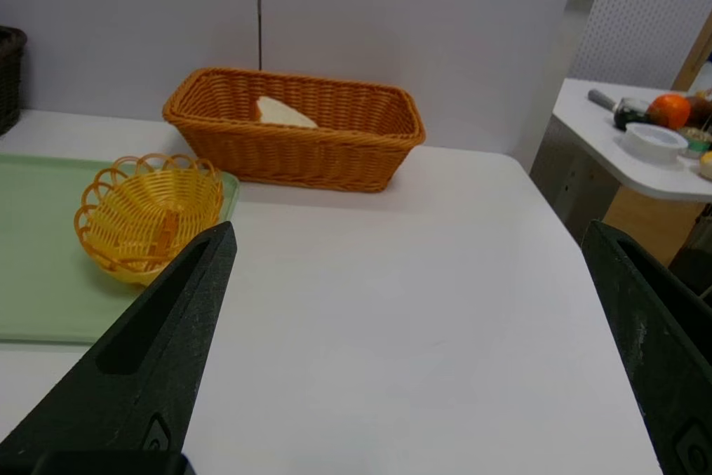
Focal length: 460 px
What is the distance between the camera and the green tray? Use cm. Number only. 37.0
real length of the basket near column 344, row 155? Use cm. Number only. 27.0
